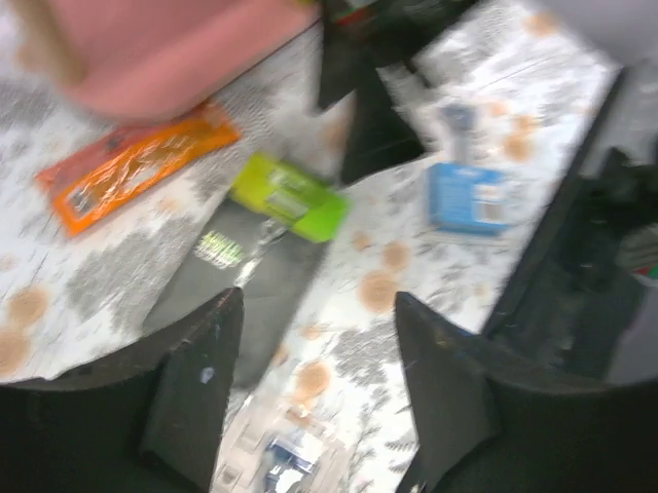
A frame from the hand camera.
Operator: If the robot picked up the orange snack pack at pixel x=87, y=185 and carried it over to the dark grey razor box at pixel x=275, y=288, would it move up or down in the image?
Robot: Down.
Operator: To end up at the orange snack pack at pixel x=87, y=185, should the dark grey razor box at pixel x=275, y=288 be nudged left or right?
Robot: Left.
